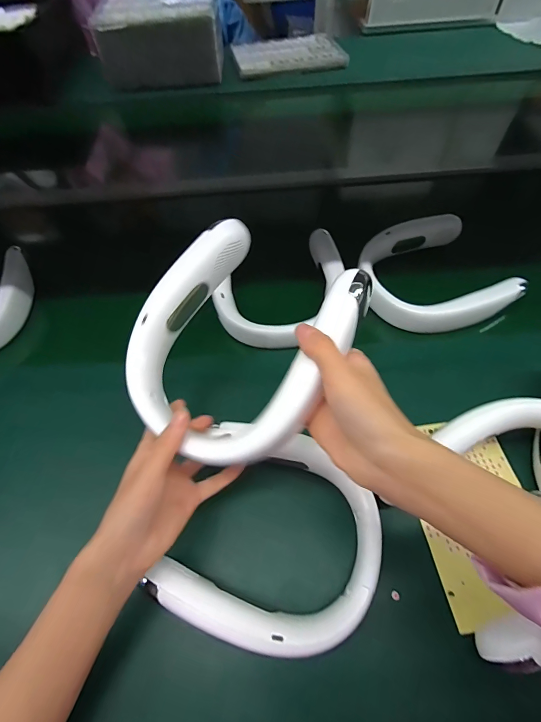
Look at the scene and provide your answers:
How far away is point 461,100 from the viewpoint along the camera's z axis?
1.298 metres

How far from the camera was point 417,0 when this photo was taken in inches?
44.17

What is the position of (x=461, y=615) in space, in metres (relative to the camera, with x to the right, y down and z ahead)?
(0.171, 0.229, 0.320)

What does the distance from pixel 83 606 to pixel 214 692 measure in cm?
15.5

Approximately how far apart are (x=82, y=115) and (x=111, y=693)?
1.542 metres

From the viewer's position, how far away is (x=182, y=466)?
1.077 ft

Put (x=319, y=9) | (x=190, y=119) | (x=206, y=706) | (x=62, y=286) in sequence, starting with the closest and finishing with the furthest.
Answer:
(x=206, y=706), (x=62, y=286), (x=190, y=119), (x=319, y=9)

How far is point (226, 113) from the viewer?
1.135 m

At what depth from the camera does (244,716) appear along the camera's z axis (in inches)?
11.82

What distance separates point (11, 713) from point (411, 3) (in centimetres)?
176.7

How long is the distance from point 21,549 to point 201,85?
118.4cm

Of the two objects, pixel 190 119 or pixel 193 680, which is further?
pixel 190 119

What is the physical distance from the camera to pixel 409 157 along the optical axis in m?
1.503

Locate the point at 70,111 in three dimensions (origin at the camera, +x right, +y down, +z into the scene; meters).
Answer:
(-0.680, -0.846, 1.155)

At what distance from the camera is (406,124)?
1.415 meters

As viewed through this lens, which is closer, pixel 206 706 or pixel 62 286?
pixel 206 706

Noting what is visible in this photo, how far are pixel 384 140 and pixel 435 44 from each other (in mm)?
332

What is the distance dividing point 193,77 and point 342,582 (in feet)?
4.042

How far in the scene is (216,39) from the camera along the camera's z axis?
0.930 m

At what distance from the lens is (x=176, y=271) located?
32.7 centimetres

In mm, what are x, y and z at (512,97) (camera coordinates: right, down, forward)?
(857, -937, 1259)

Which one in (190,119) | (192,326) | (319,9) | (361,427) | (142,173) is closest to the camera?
(361,427)

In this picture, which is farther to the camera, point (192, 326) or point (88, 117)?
point (88, 117)
